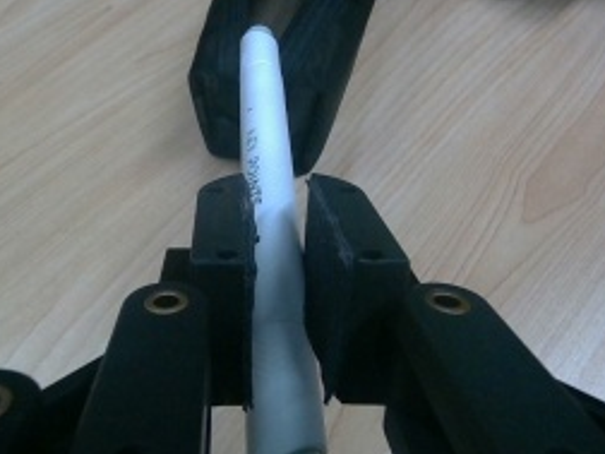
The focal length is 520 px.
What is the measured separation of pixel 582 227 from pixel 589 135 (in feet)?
0.18

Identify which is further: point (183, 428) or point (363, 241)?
point (363, 241)

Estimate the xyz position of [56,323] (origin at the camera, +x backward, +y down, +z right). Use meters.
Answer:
(-0.218, 0.042, -0.108)

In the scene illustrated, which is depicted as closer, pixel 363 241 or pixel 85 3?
pixel 363 241

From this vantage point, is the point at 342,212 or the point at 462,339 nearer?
the point at 462,339

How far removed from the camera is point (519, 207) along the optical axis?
0.26 m

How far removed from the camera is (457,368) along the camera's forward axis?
65mm

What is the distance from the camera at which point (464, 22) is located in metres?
0.32

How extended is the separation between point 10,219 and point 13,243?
0.048 ft

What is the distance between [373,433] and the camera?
0.661 feet

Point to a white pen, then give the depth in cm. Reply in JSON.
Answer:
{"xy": [265, 145], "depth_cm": 14.9}

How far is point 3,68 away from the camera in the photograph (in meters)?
0.30

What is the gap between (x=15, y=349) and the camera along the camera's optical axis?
0.693 ft

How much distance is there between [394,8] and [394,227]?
16.0cm

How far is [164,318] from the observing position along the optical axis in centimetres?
6.9

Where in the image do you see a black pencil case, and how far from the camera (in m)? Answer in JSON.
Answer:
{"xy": [344, 25], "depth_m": 0.227}

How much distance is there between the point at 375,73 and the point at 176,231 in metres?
0.15

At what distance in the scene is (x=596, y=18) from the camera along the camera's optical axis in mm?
326

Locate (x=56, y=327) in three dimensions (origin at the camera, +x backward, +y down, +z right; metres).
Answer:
(-0.217, 0.044, -0.108)
